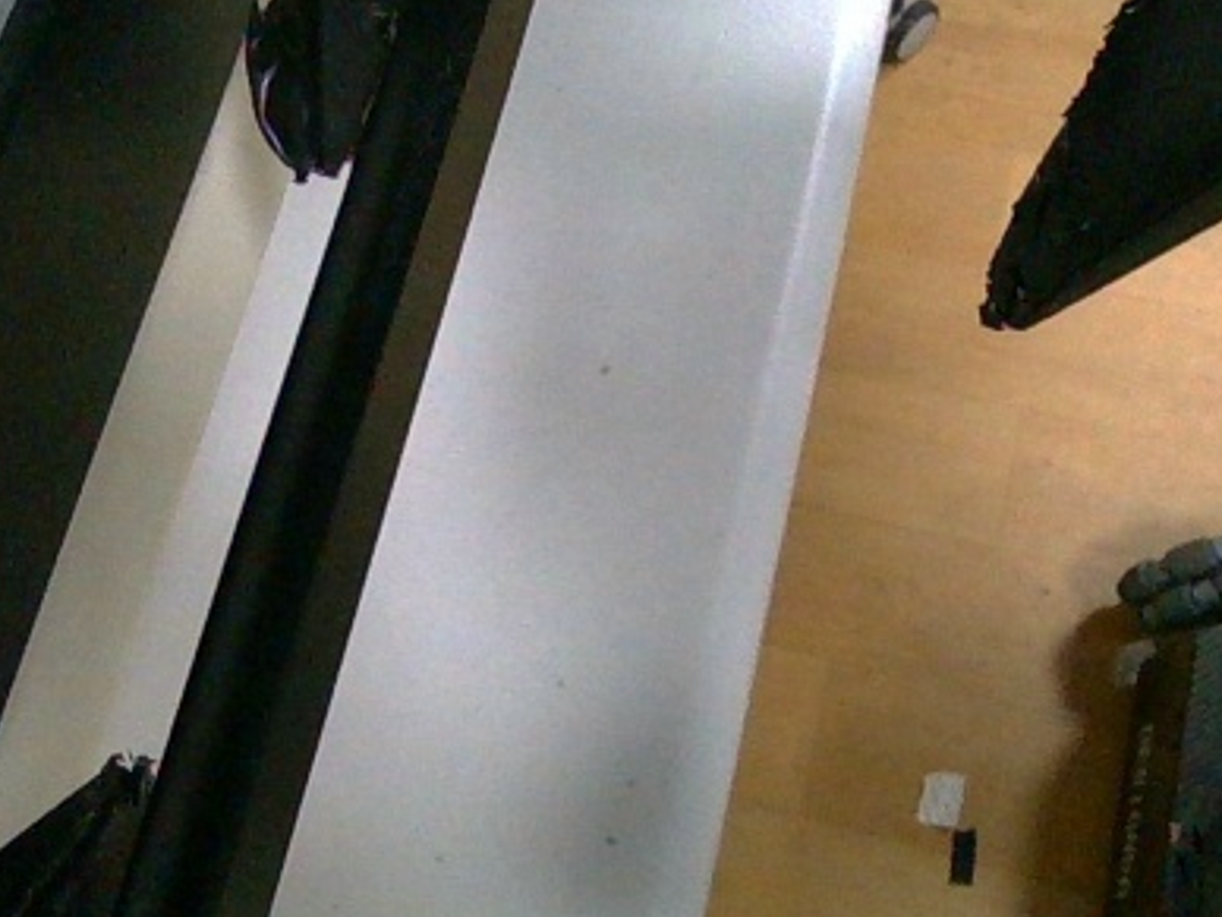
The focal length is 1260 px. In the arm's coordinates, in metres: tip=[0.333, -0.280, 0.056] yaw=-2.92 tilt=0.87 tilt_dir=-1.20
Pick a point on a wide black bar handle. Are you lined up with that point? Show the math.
Wide black bar handle: pixel (316, 594)
Spot straight below the gripper: (693, 878)
Error right in the picture ~ -0.023 m
Error up in the picture ~ 0.012 m
Picture right, in the arm's axes = (cos(yaw), sin(yaw)) = (cos(-2.92), sin(-2.92)) = (-0.976, -0.220)
Picture up, in the arm's axes = (-sin(yaw), cos(yaw)) = (0.220, -0.976)
Move = error right * picture right + error up * picture up = -0.023 * (-0.976, -0.220) + 0.012 * (0.220, -0.976) = (0.025, -0.007) m
New position = tip + move = (0.333, -0.280) + (0.025, -0.007) = (0.358, -0.287) m
Length of the move = sqrt(0.025**2 + (-0.007)**2) = 0.026 m
Lined up (within 0.02 m)? 0.026 >= 0.02, so no
